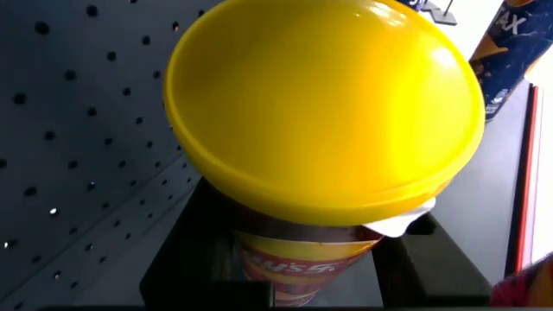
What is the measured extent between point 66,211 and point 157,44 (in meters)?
0.14

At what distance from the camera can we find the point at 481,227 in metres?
0.28

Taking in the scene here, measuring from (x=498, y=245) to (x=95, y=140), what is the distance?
1.177ft

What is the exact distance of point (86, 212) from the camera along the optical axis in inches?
8.56

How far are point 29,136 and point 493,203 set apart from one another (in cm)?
40.7

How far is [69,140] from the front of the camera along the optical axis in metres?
0.19

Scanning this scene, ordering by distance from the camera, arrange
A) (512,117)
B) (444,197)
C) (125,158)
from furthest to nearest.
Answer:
1. (512,117)
2. (444,197)
3. (125,158)

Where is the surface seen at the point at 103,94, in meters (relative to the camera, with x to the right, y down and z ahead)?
(-0.123, -0.047, 0.194)

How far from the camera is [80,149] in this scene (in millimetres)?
196

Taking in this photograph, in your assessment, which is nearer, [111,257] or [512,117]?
[111,257]

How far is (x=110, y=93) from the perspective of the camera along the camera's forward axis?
19.8cm

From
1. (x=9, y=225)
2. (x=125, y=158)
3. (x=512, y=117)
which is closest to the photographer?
(x=9, y=225)

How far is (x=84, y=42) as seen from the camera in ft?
0.56

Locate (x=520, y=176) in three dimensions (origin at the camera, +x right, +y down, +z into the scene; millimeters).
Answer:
(279, 17, 325)

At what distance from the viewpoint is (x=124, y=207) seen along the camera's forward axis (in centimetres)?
24.6

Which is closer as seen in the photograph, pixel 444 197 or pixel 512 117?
pixel 444 197

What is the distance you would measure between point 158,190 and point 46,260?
0.316 ft

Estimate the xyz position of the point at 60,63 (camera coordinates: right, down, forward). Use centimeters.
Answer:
(-13.1, -5.9, 16.6)

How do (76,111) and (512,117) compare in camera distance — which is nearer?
(76,111)

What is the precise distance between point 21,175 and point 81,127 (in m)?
0.04

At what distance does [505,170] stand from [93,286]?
1.478 feet

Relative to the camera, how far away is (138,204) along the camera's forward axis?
0.26 m

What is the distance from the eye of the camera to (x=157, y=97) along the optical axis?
22.8 centimetres
